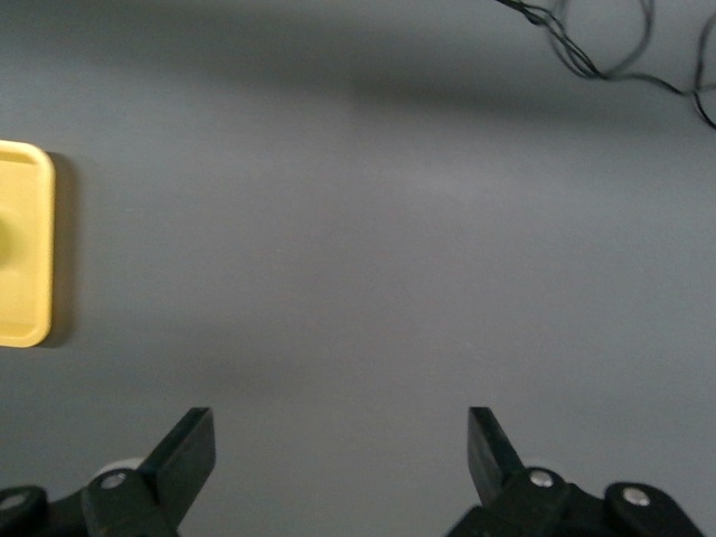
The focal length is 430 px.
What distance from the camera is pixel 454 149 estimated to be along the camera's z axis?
57.5cm

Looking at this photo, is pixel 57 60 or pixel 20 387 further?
pixel 20 387

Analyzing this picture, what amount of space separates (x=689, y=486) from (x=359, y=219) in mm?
629

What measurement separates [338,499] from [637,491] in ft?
2.02

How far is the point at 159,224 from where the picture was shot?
57.9cm

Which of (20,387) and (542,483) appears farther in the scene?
(20,387)

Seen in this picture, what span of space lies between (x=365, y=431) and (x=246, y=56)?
534mm

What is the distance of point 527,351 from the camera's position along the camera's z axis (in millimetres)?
610

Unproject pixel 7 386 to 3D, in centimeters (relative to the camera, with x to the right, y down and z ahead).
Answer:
(-49.5, 16.3, 60.1)

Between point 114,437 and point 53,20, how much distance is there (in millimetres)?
562

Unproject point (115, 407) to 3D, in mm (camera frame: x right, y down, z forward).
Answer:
(-347, 195, 607)

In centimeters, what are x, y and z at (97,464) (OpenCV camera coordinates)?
(-37.8, 28.0, 61.6)

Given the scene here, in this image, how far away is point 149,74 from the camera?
0.56m

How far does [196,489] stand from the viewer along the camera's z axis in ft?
0.44

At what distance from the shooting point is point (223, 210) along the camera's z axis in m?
0.58

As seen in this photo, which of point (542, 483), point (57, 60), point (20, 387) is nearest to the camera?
point (542, 483)

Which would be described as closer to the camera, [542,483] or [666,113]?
[542,483]

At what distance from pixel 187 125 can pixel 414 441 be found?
0.54 m

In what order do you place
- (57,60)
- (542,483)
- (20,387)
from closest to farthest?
(542,483)
(57,60)
(20,387)

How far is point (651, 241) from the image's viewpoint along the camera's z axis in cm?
59.5

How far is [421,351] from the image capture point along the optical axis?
23.89 inches

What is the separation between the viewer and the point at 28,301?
0.59m

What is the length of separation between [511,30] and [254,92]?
345 mm
